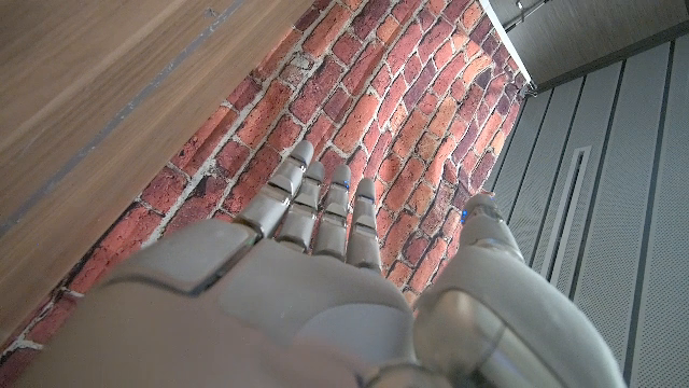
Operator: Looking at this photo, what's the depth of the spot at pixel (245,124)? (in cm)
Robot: Close to 60.1 centimeters.
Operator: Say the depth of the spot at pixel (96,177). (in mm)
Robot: Maybe 318 millimeters.
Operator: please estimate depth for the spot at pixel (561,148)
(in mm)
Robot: It's 1560 millimeters away.
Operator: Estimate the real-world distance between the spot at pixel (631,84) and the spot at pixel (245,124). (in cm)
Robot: Approximately 216.0 centimeters.
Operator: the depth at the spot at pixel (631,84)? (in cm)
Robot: Its depth is about 142.5 centimeters.
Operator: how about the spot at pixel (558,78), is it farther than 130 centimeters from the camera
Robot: Yes
